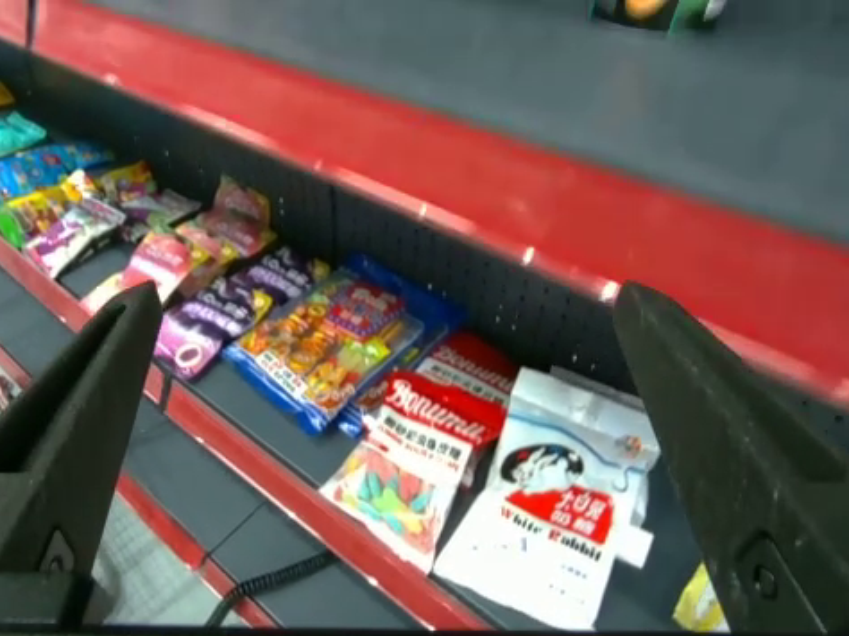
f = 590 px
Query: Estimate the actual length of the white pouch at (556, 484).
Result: 22.3 cm
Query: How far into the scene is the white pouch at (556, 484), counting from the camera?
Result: 52.6 cm
